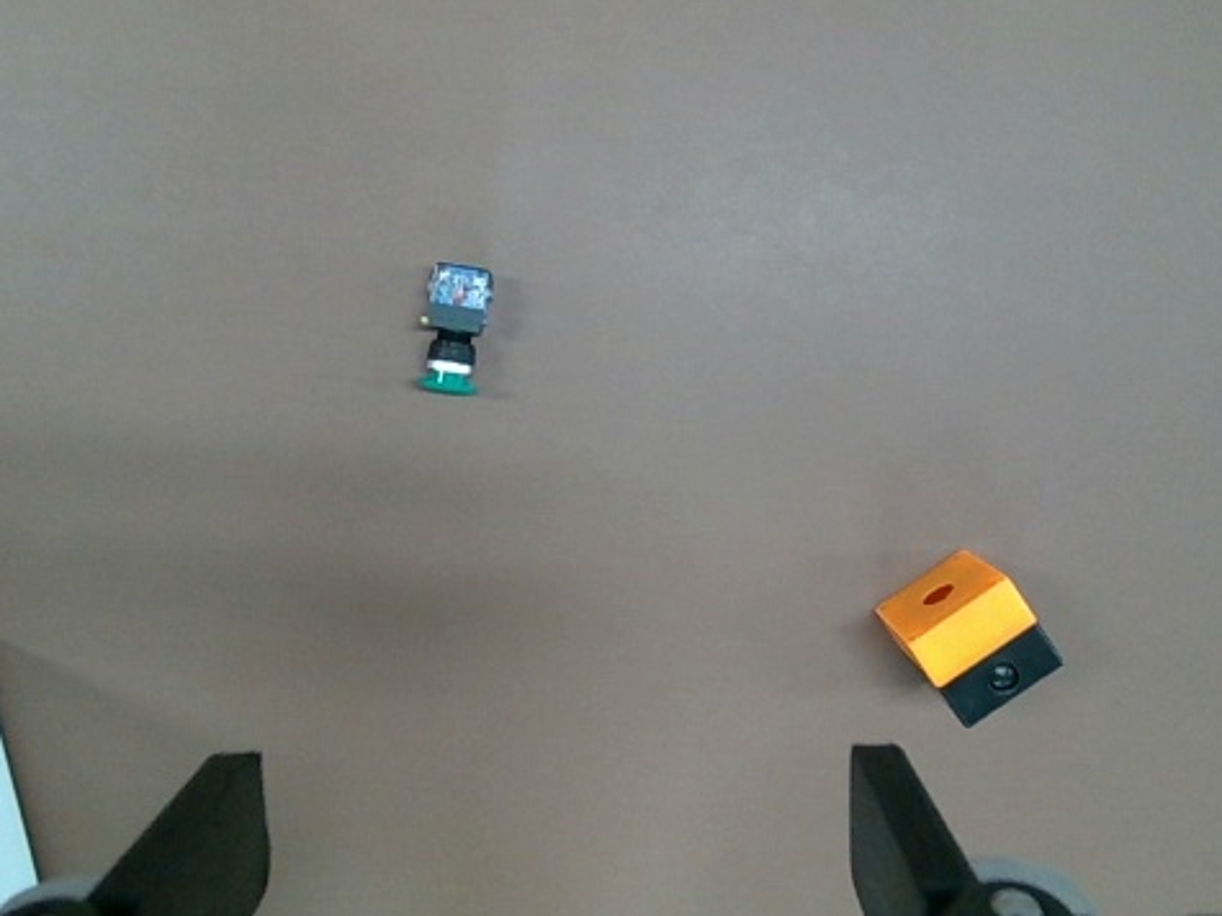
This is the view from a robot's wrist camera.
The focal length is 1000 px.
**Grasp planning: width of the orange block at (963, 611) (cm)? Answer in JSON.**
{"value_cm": 7.4}

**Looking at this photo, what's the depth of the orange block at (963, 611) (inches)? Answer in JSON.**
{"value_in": 23.0}

